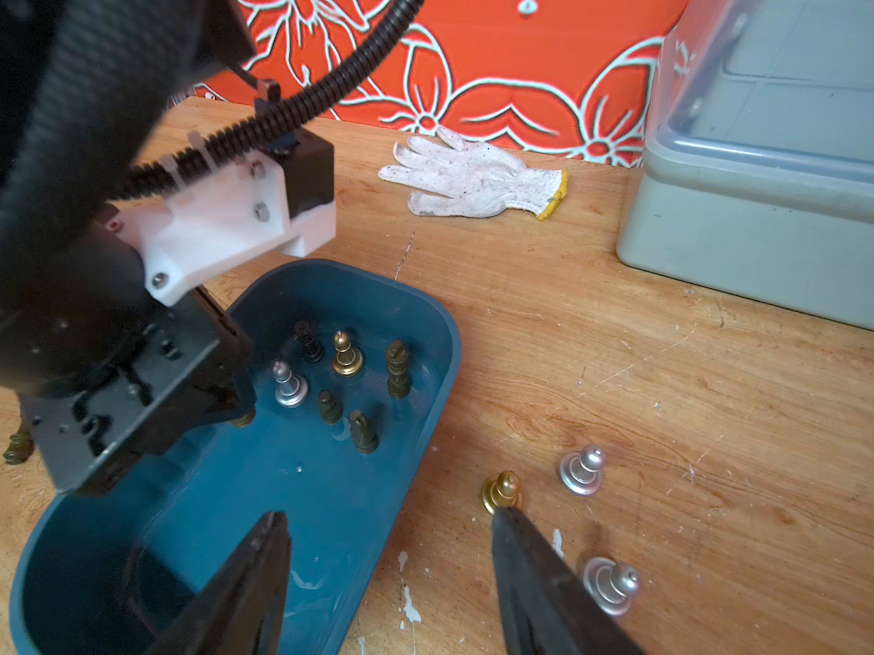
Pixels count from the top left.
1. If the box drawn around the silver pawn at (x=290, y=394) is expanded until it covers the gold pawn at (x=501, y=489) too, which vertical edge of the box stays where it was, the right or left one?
Left.
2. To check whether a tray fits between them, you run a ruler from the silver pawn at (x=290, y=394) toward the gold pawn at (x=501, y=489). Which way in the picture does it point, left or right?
Right.
